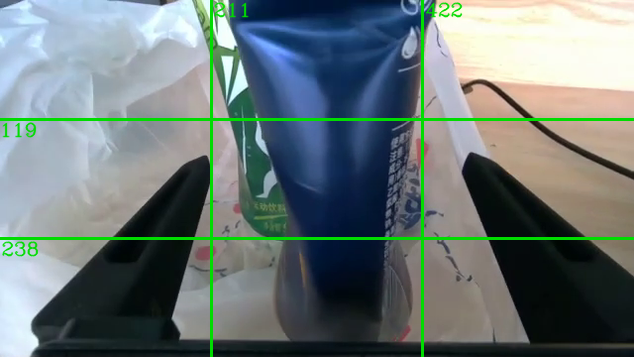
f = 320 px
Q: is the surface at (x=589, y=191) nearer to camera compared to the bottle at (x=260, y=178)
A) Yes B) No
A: B
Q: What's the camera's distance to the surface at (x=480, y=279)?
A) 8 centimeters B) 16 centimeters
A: B
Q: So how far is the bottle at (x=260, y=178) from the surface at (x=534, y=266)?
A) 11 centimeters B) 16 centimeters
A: A
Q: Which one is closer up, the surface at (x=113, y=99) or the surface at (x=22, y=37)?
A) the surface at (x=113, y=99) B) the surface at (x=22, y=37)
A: B
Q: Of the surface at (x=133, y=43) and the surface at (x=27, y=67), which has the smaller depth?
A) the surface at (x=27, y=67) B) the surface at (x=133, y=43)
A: A
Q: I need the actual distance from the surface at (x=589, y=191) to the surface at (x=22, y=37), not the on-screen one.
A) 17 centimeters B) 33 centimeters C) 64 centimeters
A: B
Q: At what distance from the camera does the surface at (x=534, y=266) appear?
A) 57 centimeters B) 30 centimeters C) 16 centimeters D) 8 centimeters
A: D
